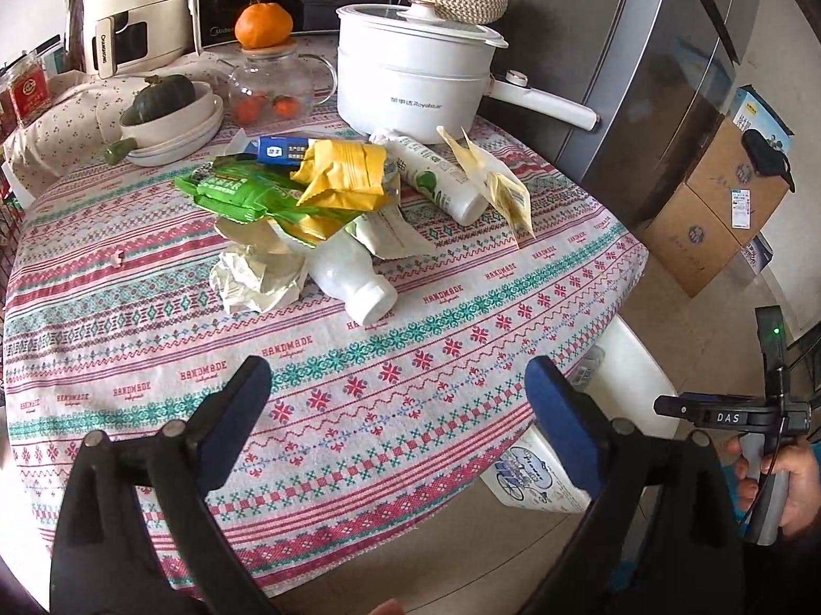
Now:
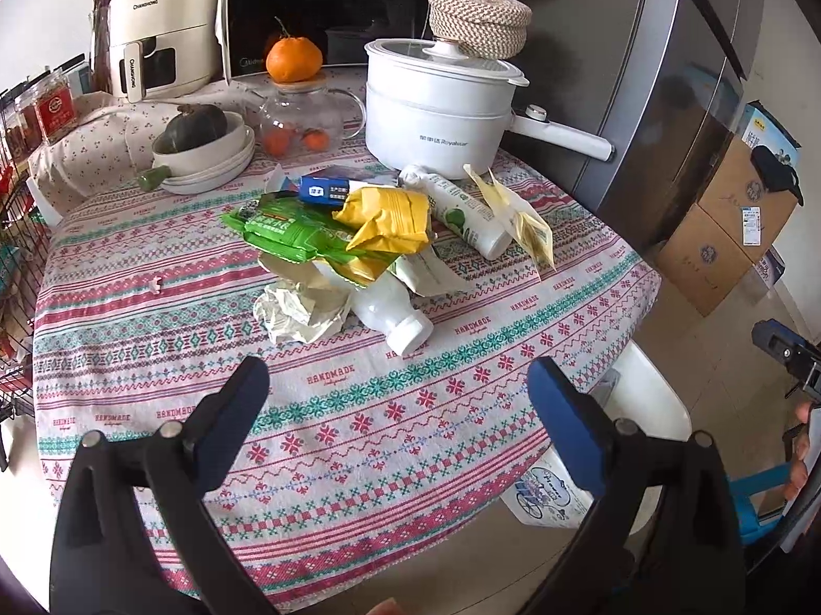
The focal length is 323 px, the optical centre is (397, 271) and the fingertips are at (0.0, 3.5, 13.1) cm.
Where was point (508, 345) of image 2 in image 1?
[482, 316]
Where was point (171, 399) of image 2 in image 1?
[127, 375]
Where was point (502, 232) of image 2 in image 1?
[476, 195]
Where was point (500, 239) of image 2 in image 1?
[474, 203]
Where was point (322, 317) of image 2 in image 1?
[276, 283]
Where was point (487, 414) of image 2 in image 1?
[457, 391]
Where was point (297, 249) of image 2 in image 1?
[246, 208]
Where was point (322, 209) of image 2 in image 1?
[280, 170]
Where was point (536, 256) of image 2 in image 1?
[514, 222]
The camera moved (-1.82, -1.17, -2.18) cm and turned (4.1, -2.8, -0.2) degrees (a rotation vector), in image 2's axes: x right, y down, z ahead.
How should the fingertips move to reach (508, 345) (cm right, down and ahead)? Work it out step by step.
In image 1: (482, 316)
Lens distortion: small
With the camera's turn undone = (482, 316) rotated by (-4.1, 2.8, 0.2) degrees = (500, 341)
Disparity in x = 500 - 508 = -8 px, too small to triangulate
Depth ≈ 29.3 cm
Right of the camera ≈ 10.8 cm
Down from the camera ≈ 7.2 cm
From the fingertips = (right, down, depth) - fingertips = (10.8, 7.2, 29.3) - (0.0, 3.5, 13.1) = (10.8, 3.7, 16.2) cm
Is that point where the fingertips would close? no
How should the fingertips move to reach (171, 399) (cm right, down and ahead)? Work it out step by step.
In image 1: (127, 375)
Lens distortion: too large to triangulate
Depth ≈ 20.9 cm
Right of the camera ≈ -19.1 cm
Down from the camera ≈ 10.9 cm
From the fingertips = (right, down, depth) - fingertips = (-19.1, 10.9, 20.9) - (0.0, 3.5, 13.1) = (-19.1, 7.4, 7.8) cm
Is that point where the fingertips would close? no
